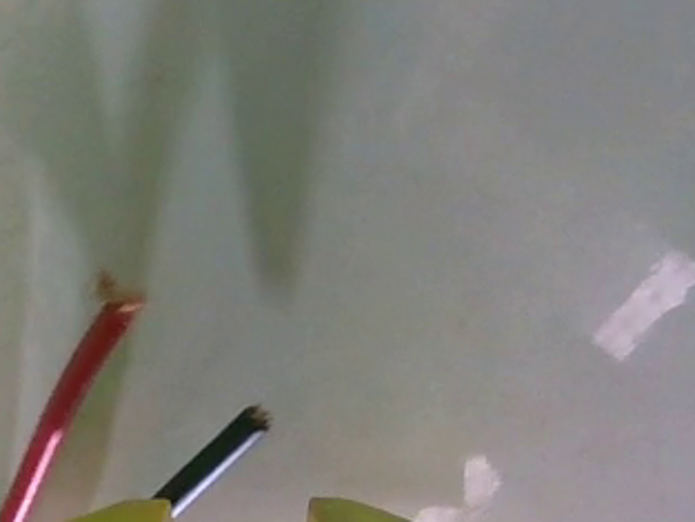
Input: Looking at this photo, what's the depth of the spot at pixel (252, 460) in inches? Leave out the unit.
Output: 4.0
Input: How far into the scene is the spot at pixel (505, 363), counting from the camera in inches? Leave out the unit.
Output: 3.9
Input: Estimate the distance between the camera and the spot at pixel (289, 61). (Unit: inches) Leave out the unit.
Output: 3.4
Input: Find the distance between the spot at pixel (85, 89) and the camera. (Unit: inches) Leave out the unit.
Output: 3.4
Input: So how far away from us is the spot at pixel (127, 14) in this picture in inches? Leave out the unit.
Output: 3.3
Input: Work out how far the spot at pixel (507, 432) is from the camera's viewpoint. (Unit: inches) Leave out the unit.
Output: 4.0
Input: Report the depth value at the spot at pixel (265, 447). (Unit: inches) Leave out the unit.
Output: 3.9
Input: What's the straight distance from the spot at pixel (265, 447) over to the spot at pixel (507, 432) in inches? Leave out the unit.
Output: 1.1
